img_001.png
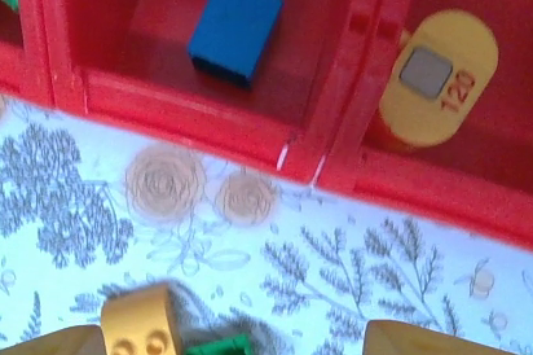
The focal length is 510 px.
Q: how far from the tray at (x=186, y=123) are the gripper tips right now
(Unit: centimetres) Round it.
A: 14 cm
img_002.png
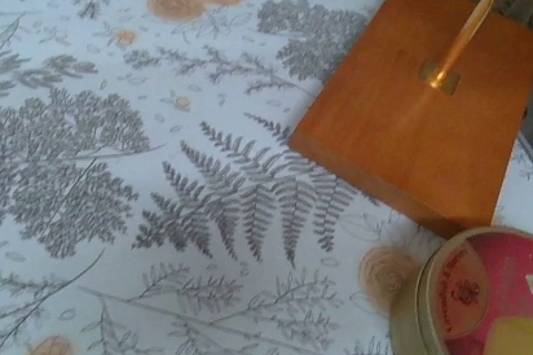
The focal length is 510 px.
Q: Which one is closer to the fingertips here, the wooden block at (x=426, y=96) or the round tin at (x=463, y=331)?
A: the round tin
